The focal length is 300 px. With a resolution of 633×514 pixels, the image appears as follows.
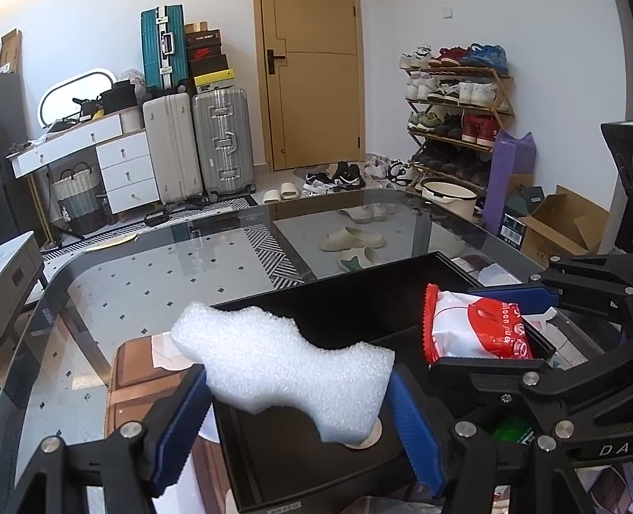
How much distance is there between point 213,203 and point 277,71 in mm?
1211

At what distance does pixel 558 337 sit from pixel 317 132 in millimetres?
2530

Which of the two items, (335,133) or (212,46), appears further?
(335,133)

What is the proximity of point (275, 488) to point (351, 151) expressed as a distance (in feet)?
9.19

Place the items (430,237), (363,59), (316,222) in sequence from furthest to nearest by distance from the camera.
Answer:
(363,59) > (316,222) > (430,237)

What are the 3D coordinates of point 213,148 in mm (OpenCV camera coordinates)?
(-631, -691, 1736)

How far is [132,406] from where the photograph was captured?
0.577ft

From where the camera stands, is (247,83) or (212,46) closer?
(212,46)

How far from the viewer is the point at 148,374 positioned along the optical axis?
0.20m

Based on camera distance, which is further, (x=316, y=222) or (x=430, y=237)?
(x=316, y=222)

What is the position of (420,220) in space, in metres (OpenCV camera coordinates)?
(0.172, -0.064, 0.481)

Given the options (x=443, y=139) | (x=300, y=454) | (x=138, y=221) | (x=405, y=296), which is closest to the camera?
(x=300, y=454)

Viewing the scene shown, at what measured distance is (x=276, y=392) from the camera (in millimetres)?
100

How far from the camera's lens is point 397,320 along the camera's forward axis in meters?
0.23

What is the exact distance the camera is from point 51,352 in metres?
0.22

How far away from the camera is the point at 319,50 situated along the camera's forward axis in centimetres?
210.6

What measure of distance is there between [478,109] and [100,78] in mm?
2360

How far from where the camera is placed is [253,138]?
7.473ft

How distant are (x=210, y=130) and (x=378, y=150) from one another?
1.47 meters

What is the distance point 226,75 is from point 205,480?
2.06m

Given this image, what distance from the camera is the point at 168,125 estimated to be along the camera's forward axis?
155.0 cm

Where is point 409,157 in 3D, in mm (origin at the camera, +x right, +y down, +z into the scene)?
(726, -788, 2212)

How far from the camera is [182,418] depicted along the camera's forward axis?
0.08 meters
